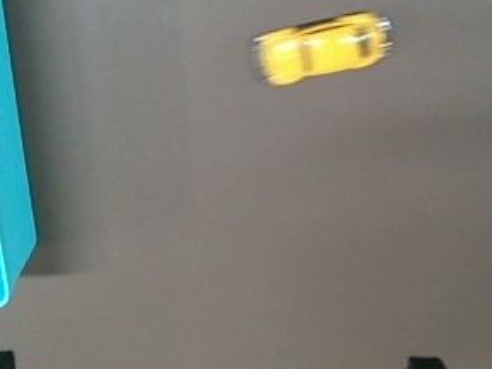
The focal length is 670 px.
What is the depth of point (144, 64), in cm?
60.7
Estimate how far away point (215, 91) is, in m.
0.61
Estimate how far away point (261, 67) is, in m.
0.60
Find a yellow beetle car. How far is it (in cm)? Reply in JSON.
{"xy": [357, 40], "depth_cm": 57.9}
